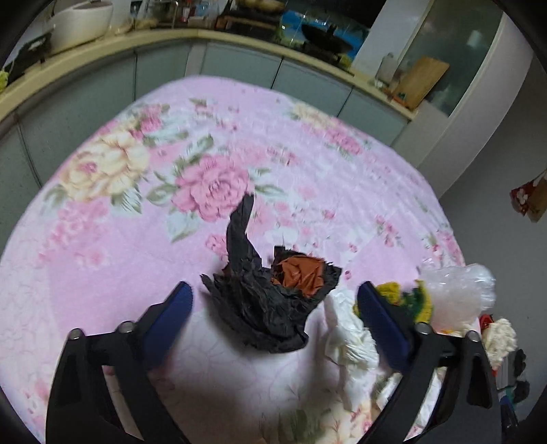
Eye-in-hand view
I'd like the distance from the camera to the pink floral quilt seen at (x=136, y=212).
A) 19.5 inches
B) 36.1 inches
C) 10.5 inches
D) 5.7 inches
D)
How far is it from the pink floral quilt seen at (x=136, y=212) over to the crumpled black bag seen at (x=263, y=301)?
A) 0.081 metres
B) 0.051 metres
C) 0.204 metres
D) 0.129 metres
D)
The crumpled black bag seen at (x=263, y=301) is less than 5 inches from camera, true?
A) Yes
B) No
A)
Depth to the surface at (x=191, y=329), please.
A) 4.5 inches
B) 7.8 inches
A)
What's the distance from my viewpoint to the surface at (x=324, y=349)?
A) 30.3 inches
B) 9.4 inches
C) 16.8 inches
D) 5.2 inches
D)
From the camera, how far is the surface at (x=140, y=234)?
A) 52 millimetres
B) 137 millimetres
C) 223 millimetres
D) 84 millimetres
B)
